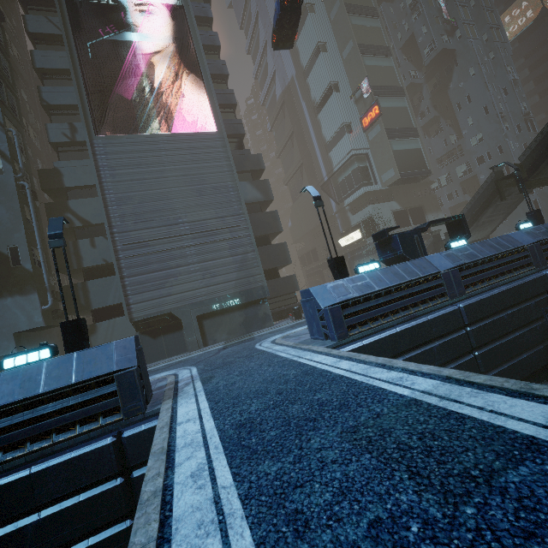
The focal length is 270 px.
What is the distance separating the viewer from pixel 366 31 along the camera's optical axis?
3669cm

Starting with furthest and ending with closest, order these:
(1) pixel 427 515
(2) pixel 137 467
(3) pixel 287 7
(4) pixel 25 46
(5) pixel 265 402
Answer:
(4) pixel 25 46, (3) pixel 287 7, (2) pixel 137 467, (5) pixel 265 402, (1) pixel 427 515

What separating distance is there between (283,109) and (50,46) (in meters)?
36.8

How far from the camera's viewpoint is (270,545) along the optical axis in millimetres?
2297

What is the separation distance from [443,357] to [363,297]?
3.67 m

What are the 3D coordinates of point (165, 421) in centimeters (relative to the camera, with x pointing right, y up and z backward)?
(-236, -321, -596)

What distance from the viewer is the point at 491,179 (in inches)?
850

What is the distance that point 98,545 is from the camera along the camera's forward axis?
6051 millimetres

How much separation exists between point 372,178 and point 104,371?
37766 millimetres

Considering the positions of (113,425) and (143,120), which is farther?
(143,120)

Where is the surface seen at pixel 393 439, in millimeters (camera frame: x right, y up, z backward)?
(1417, -1965, -3250)

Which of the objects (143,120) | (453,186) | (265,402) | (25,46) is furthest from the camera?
(453,186)

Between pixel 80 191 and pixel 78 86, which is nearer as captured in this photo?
pixel 78 86

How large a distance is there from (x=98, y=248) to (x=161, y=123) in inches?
1098

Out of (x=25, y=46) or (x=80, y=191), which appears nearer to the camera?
(x=80, y=191)

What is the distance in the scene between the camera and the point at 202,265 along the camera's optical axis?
61.7 feet

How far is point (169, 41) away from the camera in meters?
38.6

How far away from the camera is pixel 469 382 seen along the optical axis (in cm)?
413

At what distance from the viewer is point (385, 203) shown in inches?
1416

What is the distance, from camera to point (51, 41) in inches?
846

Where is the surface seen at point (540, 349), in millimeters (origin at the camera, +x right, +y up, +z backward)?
(11392, -3237, -11703)

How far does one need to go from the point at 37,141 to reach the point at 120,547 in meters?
35.7

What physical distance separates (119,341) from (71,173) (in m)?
18.4
